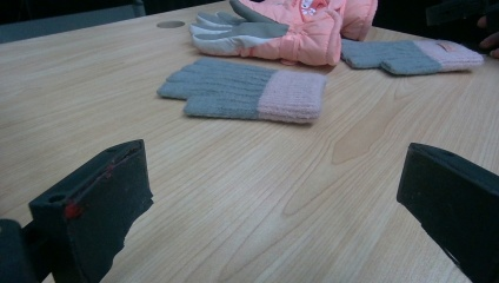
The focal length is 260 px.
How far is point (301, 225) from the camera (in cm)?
14.4
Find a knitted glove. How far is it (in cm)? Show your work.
Pixel: (233, 91)
Edges: (163, 85), (320, 95)
Size in the image = √((320 - 163)² + (95 - 85)²) = 157 px
True size ≈ 15.4 cm
Depth = focal length · true size / size in the image = 260 · 15.4 / 157 = 25.5 cm
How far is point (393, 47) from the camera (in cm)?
33.7
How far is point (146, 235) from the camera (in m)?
0.138
